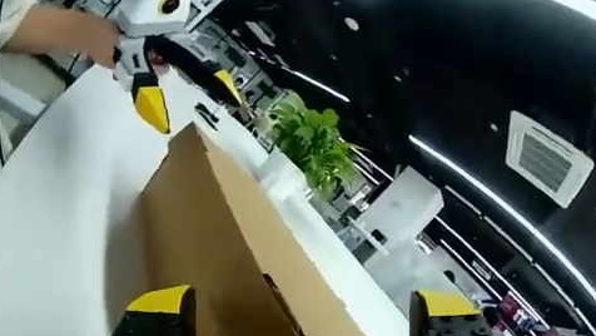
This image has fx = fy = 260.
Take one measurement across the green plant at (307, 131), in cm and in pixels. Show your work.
Real size: about 35.7 cm
Opposite edges: (281, 100), (348, 179)
Apparent size = sqrt((348 - 281)^2 + (179 - 100)^2) = 104 px
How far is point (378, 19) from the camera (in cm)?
267.3
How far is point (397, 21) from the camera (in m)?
2.462
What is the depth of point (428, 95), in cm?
309.9
